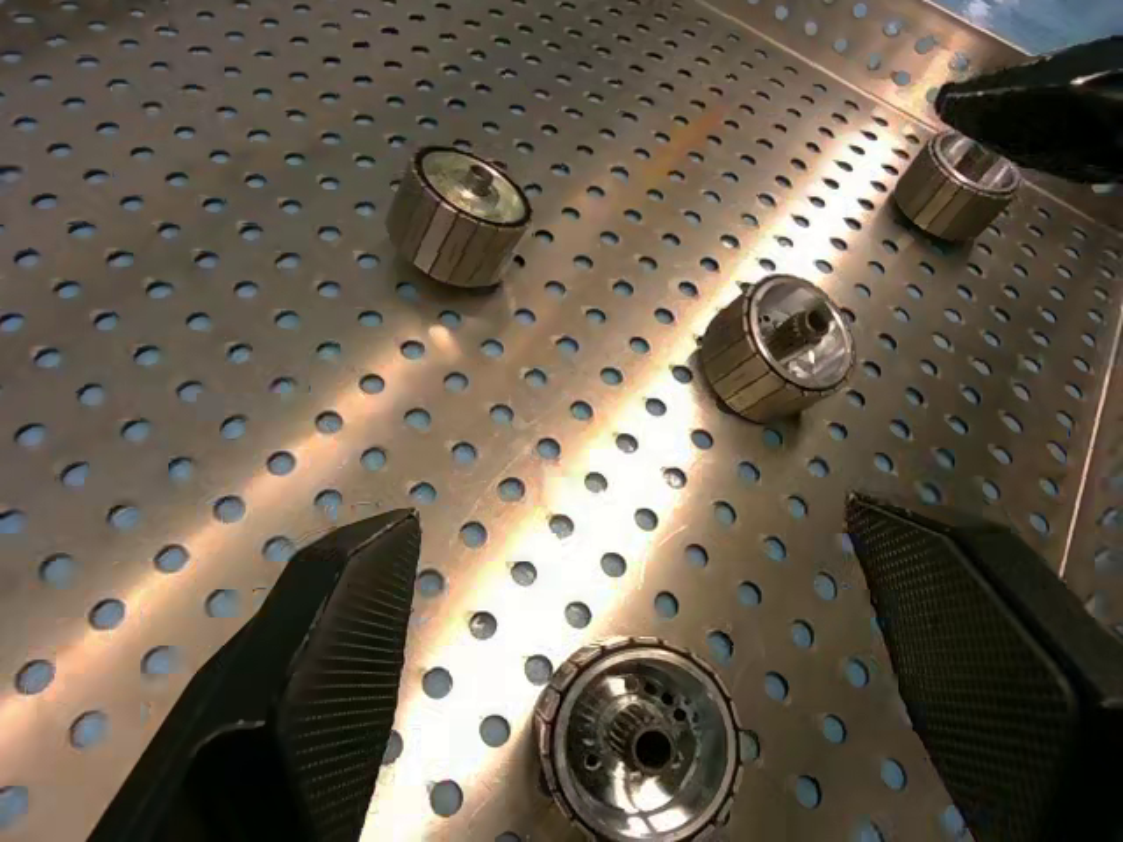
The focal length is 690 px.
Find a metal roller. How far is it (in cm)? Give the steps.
Position in the image: (458, 218)
Edge pixels: (399, 187), (513, 248)
Size in pixels = √((513 - 399)² + (248 - 187)²) = 129 px
Real size ≈ 3.6 cm
Distance from the camera = focal length · real size / size in pixels = 690 · 3.6 / 129 = 19.3 cm
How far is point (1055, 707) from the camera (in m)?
0.06
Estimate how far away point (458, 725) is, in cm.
14.6
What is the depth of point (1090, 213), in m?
0.33
